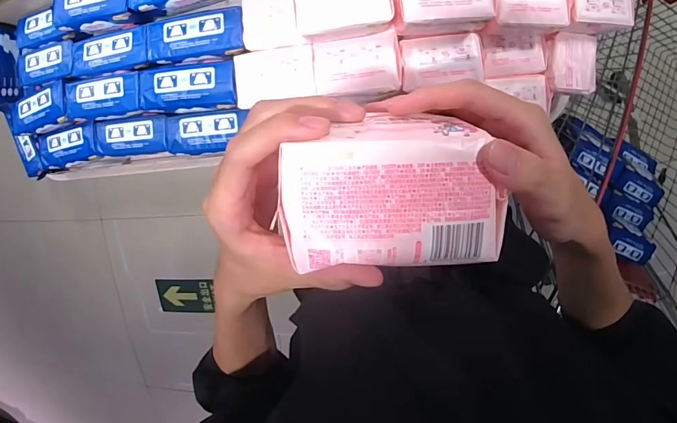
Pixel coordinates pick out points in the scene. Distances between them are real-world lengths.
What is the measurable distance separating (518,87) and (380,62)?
207 millimetres

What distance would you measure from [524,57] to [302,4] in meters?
0.320

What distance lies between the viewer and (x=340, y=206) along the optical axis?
0.615ft

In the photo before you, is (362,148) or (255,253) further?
(255,253)

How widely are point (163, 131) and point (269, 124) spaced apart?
1.549 feet

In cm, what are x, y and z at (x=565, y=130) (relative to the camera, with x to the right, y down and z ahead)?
(50.9, -16.8, 83.7)

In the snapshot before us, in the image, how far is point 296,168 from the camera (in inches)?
7.16

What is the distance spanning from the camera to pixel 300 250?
0.195m

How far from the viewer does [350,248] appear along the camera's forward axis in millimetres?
190

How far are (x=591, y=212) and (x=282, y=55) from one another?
399 mm

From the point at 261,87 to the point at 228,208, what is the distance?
1.115 feet

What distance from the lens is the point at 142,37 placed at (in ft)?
1.653

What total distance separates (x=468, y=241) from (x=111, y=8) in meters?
0.525

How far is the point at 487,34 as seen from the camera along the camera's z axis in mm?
503

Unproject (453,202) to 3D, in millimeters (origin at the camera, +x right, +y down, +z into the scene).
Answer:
(51, -4, 184)

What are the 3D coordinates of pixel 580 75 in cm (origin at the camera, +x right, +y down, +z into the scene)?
(33.7, -17.9, 49.4)

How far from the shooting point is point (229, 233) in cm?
21.2

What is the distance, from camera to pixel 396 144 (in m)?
0.179

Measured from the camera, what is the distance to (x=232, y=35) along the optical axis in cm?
49.2

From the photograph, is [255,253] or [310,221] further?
[255,253]
